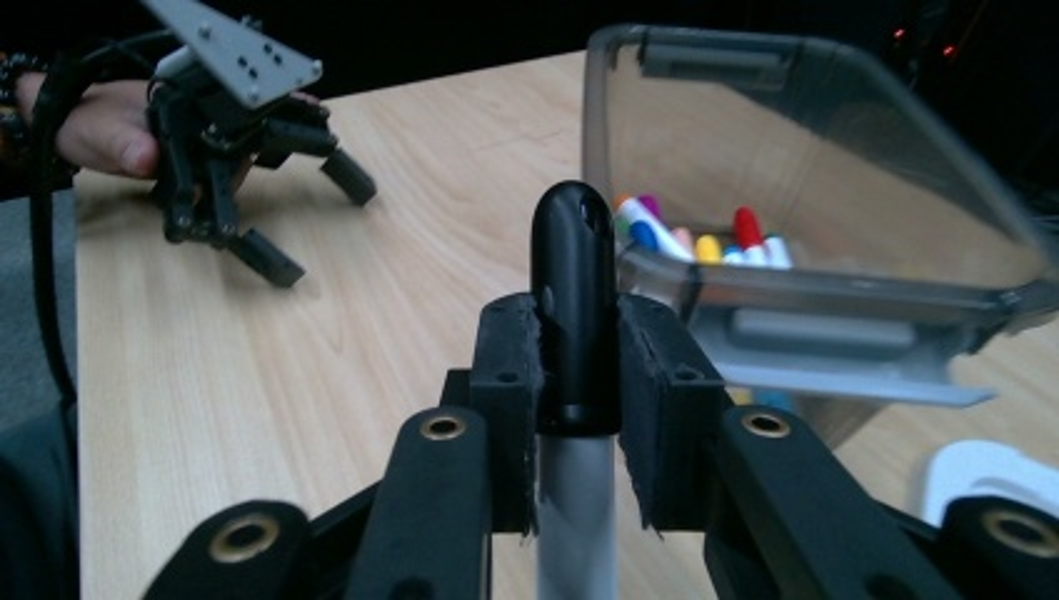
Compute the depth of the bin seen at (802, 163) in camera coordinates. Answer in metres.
0.350 metres
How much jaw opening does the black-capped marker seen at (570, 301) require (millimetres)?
15 millimetres
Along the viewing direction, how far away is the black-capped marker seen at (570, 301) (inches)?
4.0 inches
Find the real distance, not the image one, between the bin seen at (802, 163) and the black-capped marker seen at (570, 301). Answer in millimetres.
314 millimetres
